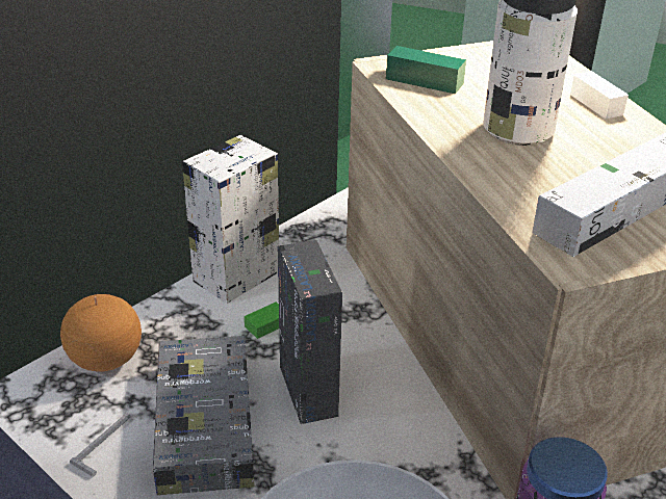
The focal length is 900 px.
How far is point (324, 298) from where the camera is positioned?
0.829 m

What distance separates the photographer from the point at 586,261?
2.351 ft

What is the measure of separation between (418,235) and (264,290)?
9.75 inches

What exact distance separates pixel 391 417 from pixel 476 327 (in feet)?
0.502

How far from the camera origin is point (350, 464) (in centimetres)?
79.8

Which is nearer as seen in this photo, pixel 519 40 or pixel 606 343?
pixel 606 343

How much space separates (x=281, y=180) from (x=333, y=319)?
742 millimetres

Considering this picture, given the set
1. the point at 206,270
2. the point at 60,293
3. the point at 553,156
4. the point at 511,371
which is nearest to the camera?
the point at 511,371

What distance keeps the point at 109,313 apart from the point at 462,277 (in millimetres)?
369

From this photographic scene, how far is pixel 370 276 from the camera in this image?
1.097 m

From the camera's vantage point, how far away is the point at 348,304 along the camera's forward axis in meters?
1.077

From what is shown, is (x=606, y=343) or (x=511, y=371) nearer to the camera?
(x=606, y=343)

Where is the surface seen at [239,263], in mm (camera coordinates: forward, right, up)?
(1058, -109, -17)

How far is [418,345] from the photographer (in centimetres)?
98.7

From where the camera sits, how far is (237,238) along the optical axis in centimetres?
103.6

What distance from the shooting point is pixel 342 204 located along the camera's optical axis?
1.256 metres

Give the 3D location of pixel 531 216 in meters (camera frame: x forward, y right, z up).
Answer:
(0.767, 0.169, 0.028)
